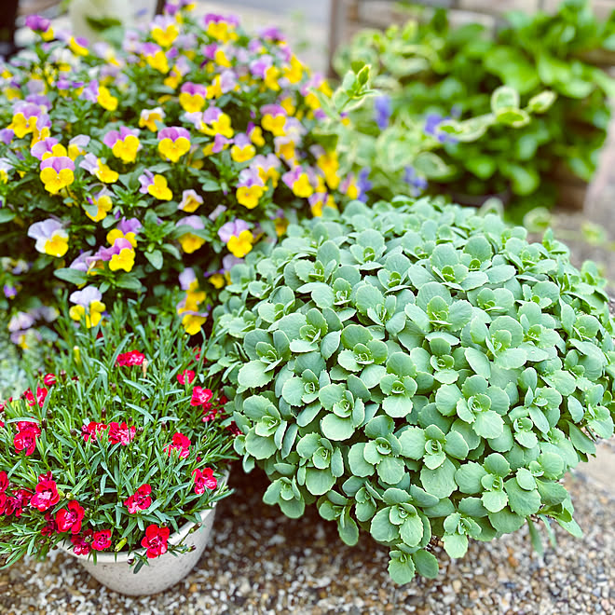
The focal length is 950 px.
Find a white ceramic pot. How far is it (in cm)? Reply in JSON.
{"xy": [156, 567], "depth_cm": 95.4}
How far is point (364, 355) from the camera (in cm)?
91.9
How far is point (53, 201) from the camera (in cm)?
105.5
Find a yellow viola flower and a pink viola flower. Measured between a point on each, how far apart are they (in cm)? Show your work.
Yellow viola flower: at (57, 173), depth: about 101.2 cm
Pink viola flower: at (49, 238), depth: about 104.5 cm
Gap across the image: about 6.8 cm
Depth gap = 104.5 - 101.2 = 3.3 cm
Total distance = sqrt(gap across the image^2 + depth gap^2) = sqrt(6.8^2 + 3.3^2) = 7.6 cm
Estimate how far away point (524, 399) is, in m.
0.908
